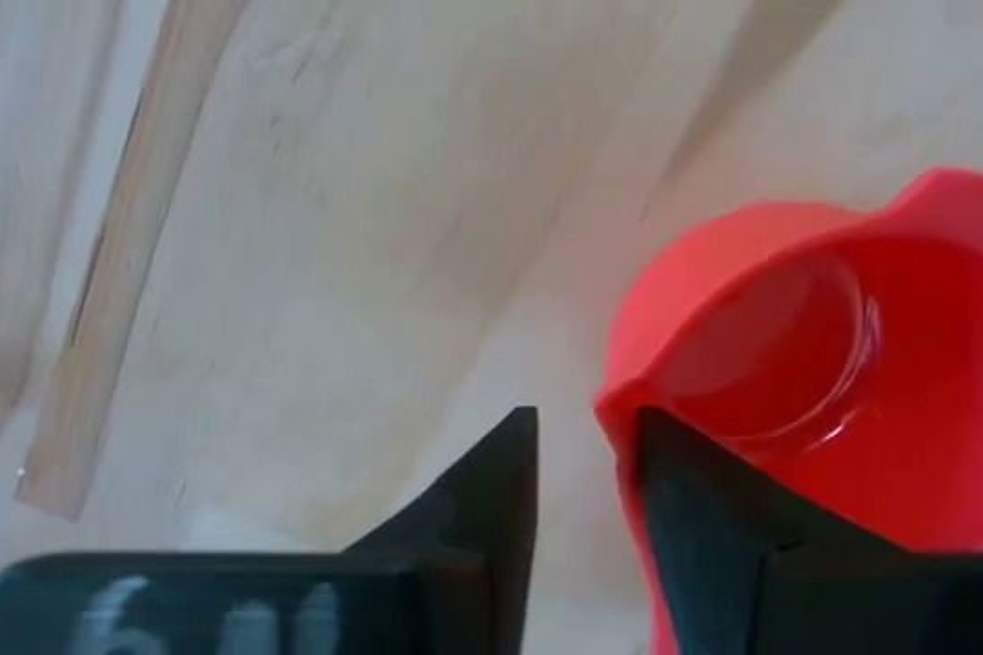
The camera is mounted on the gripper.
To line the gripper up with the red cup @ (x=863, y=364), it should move 2.6 inches right and 0.0 inches up.
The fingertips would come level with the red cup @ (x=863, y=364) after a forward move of 1.2 inches.
